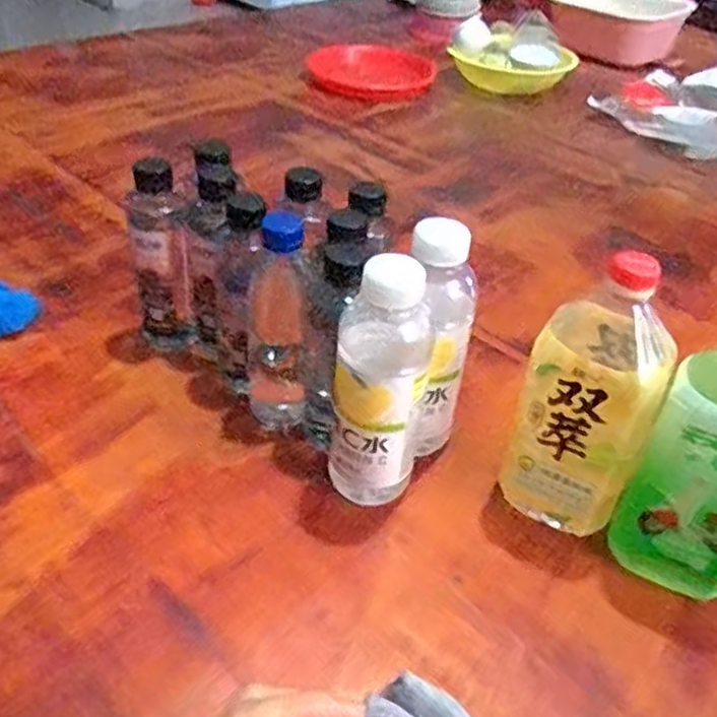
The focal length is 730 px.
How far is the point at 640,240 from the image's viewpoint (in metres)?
0.93

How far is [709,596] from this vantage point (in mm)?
507

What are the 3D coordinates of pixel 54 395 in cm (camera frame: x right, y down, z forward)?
(-26.5, 3.2, 63.1)

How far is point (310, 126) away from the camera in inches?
47.78

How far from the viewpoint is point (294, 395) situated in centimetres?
63.1

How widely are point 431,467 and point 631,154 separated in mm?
792

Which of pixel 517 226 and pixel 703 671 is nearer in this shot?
pixel 703 671

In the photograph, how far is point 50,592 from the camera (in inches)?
19.10

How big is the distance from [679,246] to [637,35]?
79.9 cm

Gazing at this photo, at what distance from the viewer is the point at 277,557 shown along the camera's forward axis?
518 mm

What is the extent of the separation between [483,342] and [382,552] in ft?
0.90

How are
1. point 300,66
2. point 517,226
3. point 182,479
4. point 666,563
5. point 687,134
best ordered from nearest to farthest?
point 666,563
point 182,479
point 517,226
point 687,134
point 300,66

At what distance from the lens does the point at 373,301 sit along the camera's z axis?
0.47 m

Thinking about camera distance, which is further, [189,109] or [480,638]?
[189,109]

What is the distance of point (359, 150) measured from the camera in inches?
45.91

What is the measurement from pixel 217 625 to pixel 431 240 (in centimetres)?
29.4

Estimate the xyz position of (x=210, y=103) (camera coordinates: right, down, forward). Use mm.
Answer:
(-268, -464, 1317)

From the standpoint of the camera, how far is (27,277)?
0.82 metres

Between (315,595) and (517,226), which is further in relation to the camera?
(517,226)

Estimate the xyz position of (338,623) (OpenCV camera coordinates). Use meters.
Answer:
(-0.013, 0.174, 0.476)

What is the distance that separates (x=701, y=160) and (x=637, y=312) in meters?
0.81

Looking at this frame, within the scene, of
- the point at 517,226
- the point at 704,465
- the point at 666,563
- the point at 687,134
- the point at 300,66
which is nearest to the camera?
the point at 704,465

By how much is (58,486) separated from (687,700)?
0.46m
